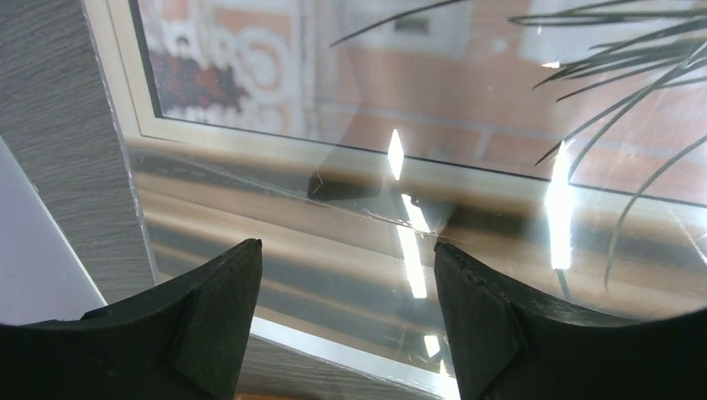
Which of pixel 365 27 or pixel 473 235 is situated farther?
pixel 473 235

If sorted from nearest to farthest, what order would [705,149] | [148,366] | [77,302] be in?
[148,366]
[705,149]
[77,302]

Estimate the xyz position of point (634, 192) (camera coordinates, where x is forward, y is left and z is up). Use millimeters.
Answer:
(120, -95, 4)

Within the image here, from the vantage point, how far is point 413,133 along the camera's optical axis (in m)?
0.135

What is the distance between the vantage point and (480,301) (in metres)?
0.095

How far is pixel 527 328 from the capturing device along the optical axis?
71mm

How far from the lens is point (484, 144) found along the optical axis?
0.129 metres

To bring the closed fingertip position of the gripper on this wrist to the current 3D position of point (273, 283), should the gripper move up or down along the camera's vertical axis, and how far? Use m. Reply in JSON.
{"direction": "down", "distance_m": 0.027}

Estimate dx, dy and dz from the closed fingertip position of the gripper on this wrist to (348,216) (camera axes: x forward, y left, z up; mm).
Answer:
(12, -1, 12)

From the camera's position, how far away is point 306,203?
0.165 metres

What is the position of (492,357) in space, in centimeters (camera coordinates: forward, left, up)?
(8.8, -3.4, -3.8)

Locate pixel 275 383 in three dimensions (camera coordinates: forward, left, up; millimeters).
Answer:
(247, 53, -125)

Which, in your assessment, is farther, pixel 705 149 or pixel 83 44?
pixel 83 44

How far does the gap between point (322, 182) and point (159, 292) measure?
83 millimetres

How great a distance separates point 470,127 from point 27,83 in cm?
22.8

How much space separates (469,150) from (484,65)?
0.029 metres

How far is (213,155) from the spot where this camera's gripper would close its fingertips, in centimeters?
7.7

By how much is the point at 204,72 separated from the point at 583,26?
0.450ft

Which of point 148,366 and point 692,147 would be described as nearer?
point 148,366

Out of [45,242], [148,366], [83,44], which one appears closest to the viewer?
[148,366]

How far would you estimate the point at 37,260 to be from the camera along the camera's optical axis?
28.5 cm

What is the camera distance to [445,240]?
5.95 inches

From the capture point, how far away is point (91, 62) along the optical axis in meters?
0.171

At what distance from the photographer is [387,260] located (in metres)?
0.165

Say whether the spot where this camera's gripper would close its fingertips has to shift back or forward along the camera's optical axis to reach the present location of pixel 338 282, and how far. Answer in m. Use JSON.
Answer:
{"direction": "forward", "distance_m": 0.032}

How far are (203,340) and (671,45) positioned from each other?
0.494ft
